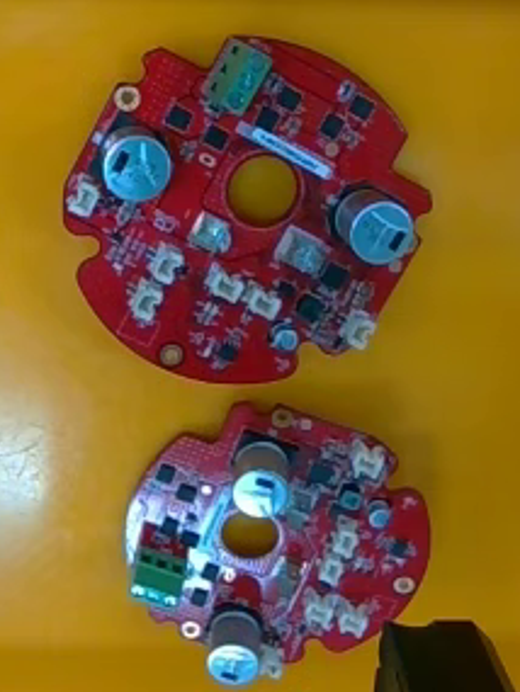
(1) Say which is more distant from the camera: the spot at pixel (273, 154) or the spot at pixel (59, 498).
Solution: the spot at pixel (59, 498)
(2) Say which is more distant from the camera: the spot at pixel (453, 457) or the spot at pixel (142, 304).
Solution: the spot at pixel (453, 457)
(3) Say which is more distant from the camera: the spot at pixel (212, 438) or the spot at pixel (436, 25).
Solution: the spot at pixel (212, 438)
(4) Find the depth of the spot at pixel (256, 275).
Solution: about 0.251 m
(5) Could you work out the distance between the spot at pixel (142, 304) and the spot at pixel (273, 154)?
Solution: about 0.051 m
